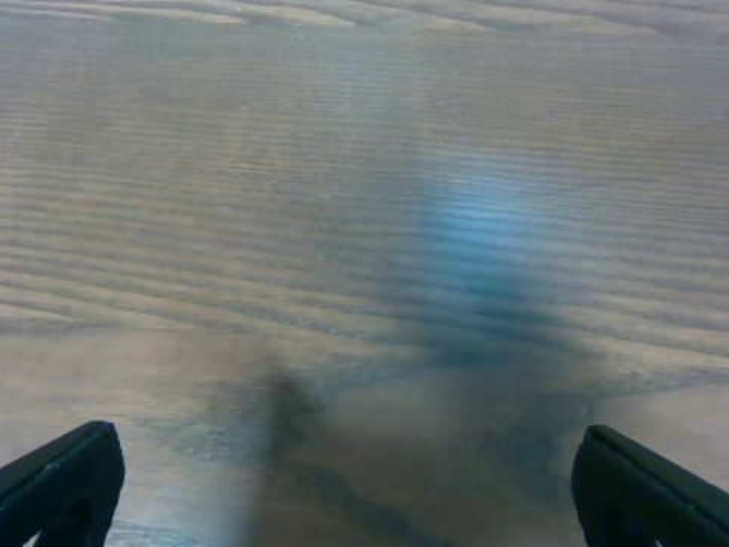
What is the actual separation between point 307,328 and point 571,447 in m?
0.101

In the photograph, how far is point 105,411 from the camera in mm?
173

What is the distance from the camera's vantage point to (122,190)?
217 mm

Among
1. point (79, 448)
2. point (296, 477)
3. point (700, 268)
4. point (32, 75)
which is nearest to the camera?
point (79, 448)

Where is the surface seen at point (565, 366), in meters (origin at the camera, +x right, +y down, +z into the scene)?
(0.073, 0.034, 0.181)

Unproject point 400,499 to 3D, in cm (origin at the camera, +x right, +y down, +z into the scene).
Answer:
(1.1, 7.4, 16.1)

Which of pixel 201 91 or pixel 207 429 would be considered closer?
pixel 207 429

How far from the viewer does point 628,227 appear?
0.209 metres

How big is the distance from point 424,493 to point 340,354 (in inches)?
2.16

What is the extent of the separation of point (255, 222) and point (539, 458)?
14.1 centimetres

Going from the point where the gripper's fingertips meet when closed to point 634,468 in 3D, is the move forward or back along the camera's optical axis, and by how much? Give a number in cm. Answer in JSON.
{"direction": "back", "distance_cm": 1.8}

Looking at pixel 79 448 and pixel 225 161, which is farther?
pixel 225 161

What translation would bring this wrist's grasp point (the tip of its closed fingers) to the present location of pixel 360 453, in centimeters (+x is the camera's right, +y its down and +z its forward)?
(0.4, 2.7, 7.2)

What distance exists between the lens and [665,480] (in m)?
0.072

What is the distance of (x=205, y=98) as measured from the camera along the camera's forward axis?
0.243 metres

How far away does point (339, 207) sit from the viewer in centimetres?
21.3

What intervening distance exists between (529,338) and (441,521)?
2.85 inches

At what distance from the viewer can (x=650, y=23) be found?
0.266m

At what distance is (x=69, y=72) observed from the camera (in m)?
0.252

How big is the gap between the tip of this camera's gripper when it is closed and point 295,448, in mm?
79

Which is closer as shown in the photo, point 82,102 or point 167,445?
point 167,445

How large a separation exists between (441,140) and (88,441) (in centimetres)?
19.1

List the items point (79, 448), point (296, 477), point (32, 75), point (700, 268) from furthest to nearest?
1. point (32, 75)
2. point (700, 268)
3. point (296, 477)
4. point (79, 448)

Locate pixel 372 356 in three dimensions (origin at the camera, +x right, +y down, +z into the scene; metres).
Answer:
(0.003, 0.031, 0.183)

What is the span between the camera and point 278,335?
0.186 m

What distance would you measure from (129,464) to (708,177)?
261mm

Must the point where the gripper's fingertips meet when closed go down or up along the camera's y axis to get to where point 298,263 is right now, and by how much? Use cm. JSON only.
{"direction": "up", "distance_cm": 3.8}
